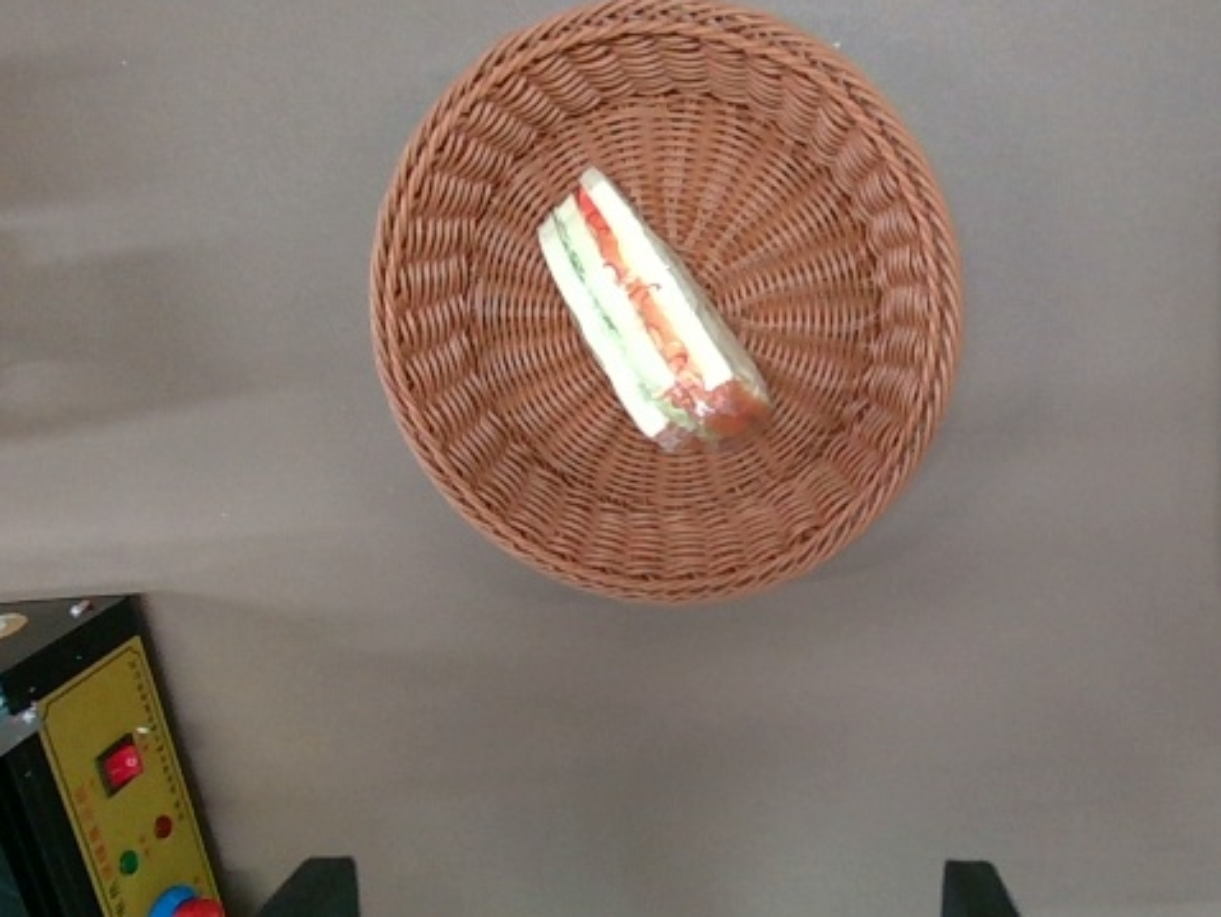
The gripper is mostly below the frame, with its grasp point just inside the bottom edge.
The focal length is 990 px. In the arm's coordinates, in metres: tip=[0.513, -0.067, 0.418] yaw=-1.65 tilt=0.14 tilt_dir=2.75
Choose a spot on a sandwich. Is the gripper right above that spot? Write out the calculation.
Sandwich: at (650, 312)
Spot straight below the gripper: (737, 435)
Offset right in the picture ≈ -0.036 m
Offset up in the picture ≈ 0.071 m
Picture right, in the arm's axes = (cos(yaw), sin(yaw)) = (cos(-1.65), sin(-1.65)) = (-0.079, -0.997)
Picture up, in the arm's axes = (-sin(yaw), cos(yaw)) = (0.997, -0.079)
Move = offset right × picture right + offset up × picture up = -0.036 × (-0.079, -0.997) + 0.071 × (0.997, -0.079) = (0.074, 0.030) m
Target = tip + move = (0.513, -0.067) + (0.074, 0.030) = (0.587, -0.037) m
Length of the move = √(0.074² + 0.030²) = 0.080 m
Lined up (within 0.02 m)? 0.080 ≥ 0.02, so no
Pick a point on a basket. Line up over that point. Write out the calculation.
Basket: at (494, 478)
Spot straight below the gripper: (737, 435)
Offset right in the picture ≈ -0.131 m
Offset up in the picture ≈ -0.019 m
Picture right, in the arm's axes = (cos(yaw), sin(yaw)) = (cos(-1.65), sin(-1.65)) = (-0.079, -0.997)
Picture up, in the arm's axes = (-sin(yaw), cos(yaw)) = (0.997, -0.079)
Move = offset right × picture right + offset up × picture up = -0.131 × (-0.079, -0.997) + (-0.019) × (0.997, -0.079) = (-0.009, 0.132) m
Target = tip + move = (0.513, -0.067) + (-0.009, 0.132) = (0.504, 0.065) m
Length of the move = √((-0.009)² + 0.132²) = 0.132 m
Lined up before moving (within 0.02 m)? 0.132 ≥ 0.02, so no
